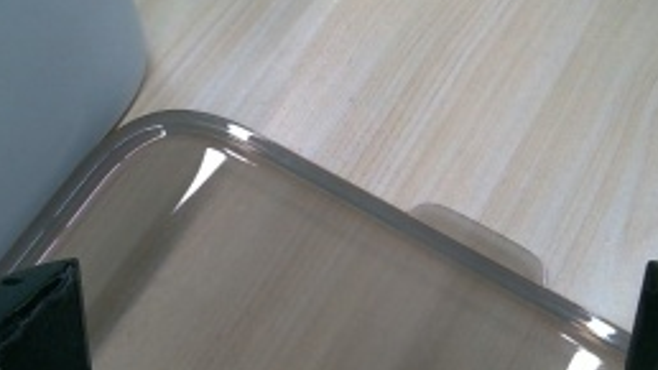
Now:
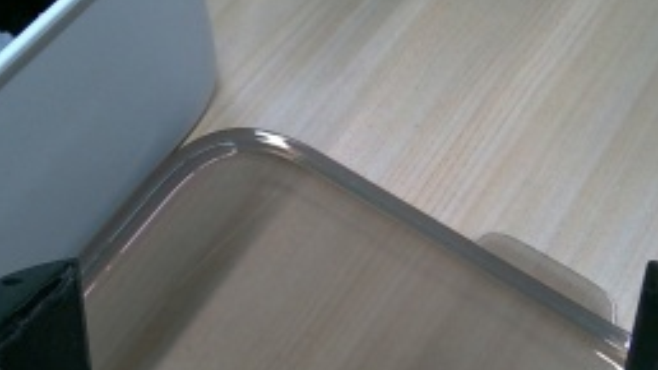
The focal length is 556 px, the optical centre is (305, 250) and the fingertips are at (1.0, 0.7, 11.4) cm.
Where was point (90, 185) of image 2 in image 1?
[18, 171]
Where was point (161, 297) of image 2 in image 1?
[101, 282]
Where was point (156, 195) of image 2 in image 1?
[92, 180]
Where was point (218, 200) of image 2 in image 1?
[154, 183]
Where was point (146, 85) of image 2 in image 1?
[67, 69]
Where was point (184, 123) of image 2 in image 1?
[116, 107]
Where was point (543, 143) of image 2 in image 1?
[475, 112]
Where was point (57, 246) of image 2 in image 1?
out of view
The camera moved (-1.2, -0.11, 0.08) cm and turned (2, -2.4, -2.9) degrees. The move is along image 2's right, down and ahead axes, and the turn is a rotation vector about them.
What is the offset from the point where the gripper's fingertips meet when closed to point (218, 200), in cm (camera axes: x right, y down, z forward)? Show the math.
Match in image 1: (154, 183)
Lens distortion: small
Without the rotation = (154, 183) rotated by (-2, 2.4, 2.9) degrees = (182, 196)
Parallax in x = 182 - 218 = -36 px
Pixels from centre = 182 - 305 = -123 px
Depth = (focal length × move right - pixels from centre × move ahead) / parallax = (556 × (-1.2) - (-123) × 0.08) / (-36) = (-667.2 - (-9.84)) / (-36) = -657.36 / (-36) = 18.3 cm
Right of the camera = (x - centre x) × depth / focal length = (218 - 305) × 18.3 / 556 = -2.9 cm
Down from the camera = (y - centre y) × depth / focal length = (200 - 250) × 18.3 / 556 = -1.6 cm
Offset = (right, down, depth) - fingertips = (-2.9, -1.6, 18.3) - (1.0, 0.7, 11.4) = (-3.9, -2.3, 6.9) cm
If I closed now, would that point be between the fingertips? no
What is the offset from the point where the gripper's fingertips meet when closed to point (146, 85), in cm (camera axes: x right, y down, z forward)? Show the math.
Match in image 1: (67, 69)
Lens distortion: small
Without the rotation = (67, 69) rotated by (-2, 2.4, 2.9) degrees = (105, 82)
Parallax in x = 105 - 146 = -41 px
Pixels from centre = 105 - 305 = -200 px
Depth = (focal length × move right - pixels from centre × move ahead) / parallax = (556 × (-1.2) - (-200) × 0.08) / (-41) = (-667.2 - (-16)) / (-41) = -651.2 / (-41) = 15.9 cm
Right of the camera = (x - centre x) × depth / focal length = (146 - 305) × 15.9 / 556 = -4.5 cm
Down from the camera = (y - centre y) × depth / focal length = (85 - 250) × 15.9 / 556 = -4.7 cm
Offset = (right, down, depth) - fingertips = (-4.5, -4.7, 15.9) - (1.0, 0.7, 11.4) = (-5.5, -5.4, 4.5) cm
If I closed now, would that point be between the fingertips? no
